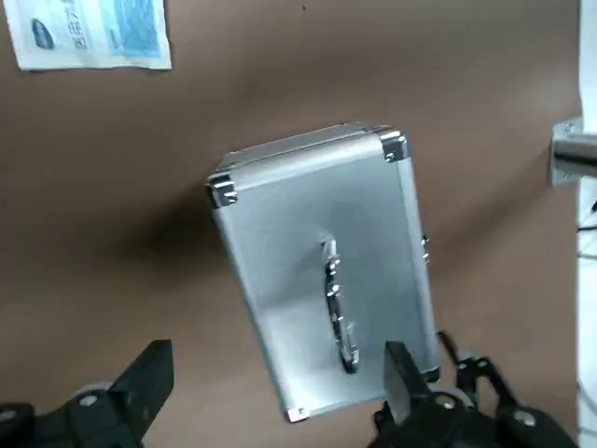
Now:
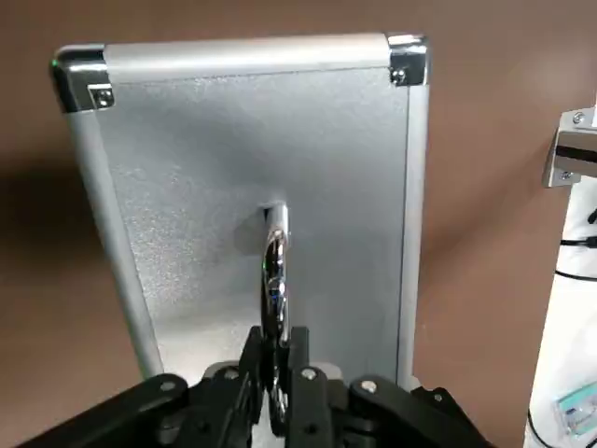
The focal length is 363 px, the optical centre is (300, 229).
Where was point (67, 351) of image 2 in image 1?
[194, 347]
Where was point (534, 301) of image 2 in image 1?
[562, 282]
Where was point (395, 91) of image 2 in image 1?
[389, 166]
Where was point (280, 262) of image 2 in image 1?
[333, 273]
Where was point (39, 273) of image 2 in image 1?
[174, 293]
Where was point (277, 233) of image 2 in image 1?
[330, 258]
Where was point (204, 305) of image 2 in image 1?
[292, 302]
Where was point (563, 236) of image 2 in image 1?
[579, 223]
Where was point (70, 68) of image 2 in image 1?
[215, 186]
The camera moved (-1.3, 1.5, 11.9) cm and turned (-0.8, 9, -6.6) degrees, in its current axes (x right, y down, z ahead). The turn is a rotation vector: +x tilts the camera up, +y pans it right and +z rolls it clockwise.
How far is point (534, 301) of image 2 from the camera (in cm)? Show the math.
Same point in image 1: (562, 282)
Lens distortion: small
With the camera's turn undone = (562, 282) rotated by (0.8, -9, 6.6) degrees = (477, 296)
Shift in x = 477 - 534 = -57 px
Pixels from centre = 477 - 300 = 177 px
Depth = (focal length · move right - pixels from centre · move ahead) / shift = (363 · (-1.3) - 177 · 11.9) / (-57) = (-471.9 - 2106.3) / (-57) = -2578.2 / (-57) = 45.2 cm
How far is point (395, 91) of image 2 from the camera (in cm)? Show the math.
Same point in image 1: (389, 166)
Lens distortion: small
With the camera's turn undone = (389, 166) rotated by (0.8, -9, 6.6) degrees = (337, 170)
Shift in y = 170 - 91 = 79 px
Pixels from centre = 170 - 229 = -59 px
Depth = (focal length · move down - pixels from centre · move ahead) / shift = (363 · 1.5 - (-59) · 11.9) / 79 = (544.5 - (-702.1)) / 79 = 1246.6 / 79 = 15.8 cm
